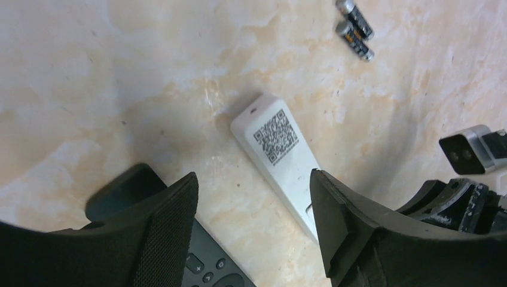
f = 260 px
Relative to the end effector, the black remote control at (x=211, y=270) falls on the left.
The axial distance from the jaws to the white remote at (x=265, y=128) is 3 cm.
